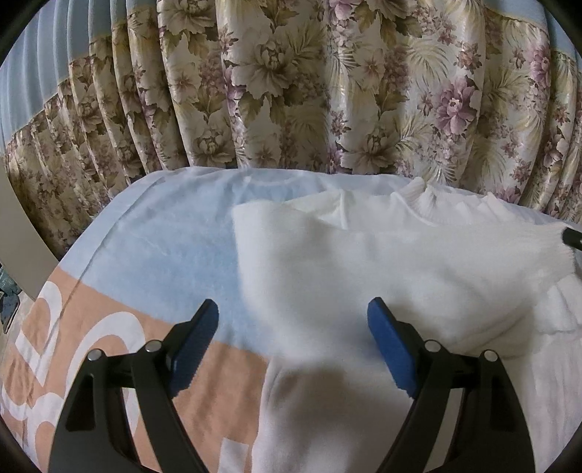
In this picture, how far from the camera is the bare bed cover near (162, 254)?
20.1 cm
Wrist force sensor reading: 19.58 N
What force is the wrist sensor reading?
19.58 N
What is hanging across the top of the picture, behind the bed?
It is a curtain with a floral pattern.
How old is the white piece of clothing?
Can't tell from the photo.
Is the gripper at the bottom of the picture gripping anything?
No, its jaws are open with nothing gripped between them, though white cloth is close to the right one.
How far off is pixel (470, 323) from whoever took this picture?
12.4 cm
